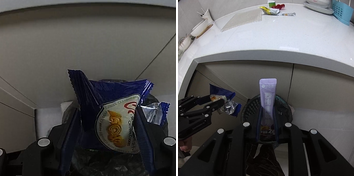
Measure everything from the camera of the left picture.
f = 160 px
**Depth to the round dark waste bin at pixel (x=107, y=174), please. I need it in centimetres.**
Roughly 36.0 centimetres.

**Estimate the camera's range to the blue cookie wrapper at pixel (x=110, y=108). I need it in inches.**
Roughly 4.3 inches from the viewpoint.

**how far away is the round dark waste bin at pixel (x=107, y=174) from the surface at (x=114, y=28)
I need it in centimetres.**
Around 33.5 centimetres.

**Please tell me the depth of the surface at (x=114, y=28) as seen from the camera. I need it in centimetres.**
The depth is 23.1 centimetres.

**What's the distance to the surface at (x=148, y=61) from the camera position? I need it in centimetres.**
Looks like 36.6 centimetres.

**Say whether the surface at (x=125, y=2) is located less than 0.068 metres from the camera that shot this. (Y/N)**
N

